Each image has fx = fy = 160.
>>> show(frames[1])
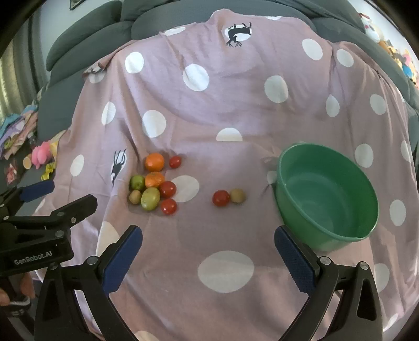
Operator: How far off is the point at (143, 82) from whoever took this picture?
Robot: 34.7 cm.
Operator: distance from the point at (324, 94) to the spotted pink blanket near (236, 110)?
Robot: 27.1 cm.
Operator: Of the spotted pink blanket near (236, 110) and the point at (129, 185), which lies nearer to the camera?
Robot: The point at (129, 185).
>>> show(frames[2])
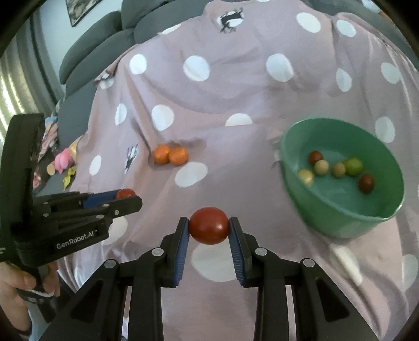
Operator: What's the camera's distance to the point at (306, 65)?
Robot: 26.1 cm.
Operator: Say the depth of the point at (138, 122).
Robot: 37.5 cm.
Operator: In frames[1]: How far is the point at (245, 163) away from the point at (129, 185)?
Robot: 24.3 cm.
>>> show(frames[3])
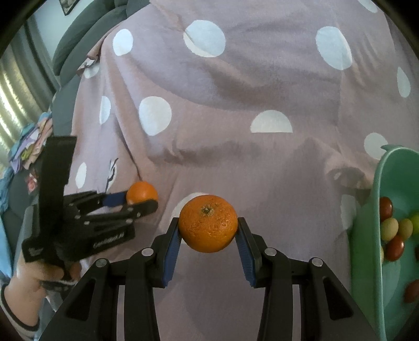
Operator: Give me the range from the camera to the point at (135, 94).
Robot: 24.4 cm.
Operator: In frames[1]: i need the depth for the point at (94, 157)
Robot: 37.0 cm.
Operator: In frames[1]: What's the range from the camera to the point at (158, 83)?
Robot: 34.6 cm.
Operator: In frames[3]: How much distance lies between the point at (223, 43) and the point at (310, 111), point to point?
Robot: 16.9 cm.
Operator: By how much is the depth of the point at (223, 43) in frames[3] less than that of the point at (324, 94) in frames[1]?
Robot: 14.5 cm.
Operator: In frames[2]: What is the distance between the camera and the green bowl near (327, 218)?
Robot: 12.7 cm.
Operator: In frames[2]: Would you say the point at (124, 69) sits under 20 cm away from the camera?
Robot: Nope.
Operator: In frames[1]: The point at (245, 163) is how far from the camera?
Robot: 32.4 cm.
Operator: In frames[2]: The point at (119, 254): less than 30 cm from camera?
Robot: Yep.
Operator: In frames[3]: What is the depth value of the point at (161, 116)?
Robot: 24.5 cm.
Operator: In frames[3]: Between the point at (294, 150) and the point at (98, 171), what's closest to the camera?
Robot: The point at (294, 150).
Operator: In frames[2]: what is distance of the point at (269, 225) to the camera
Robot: 17.1 cm.
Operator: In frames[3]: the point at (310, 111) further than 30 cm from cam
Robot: Nope.
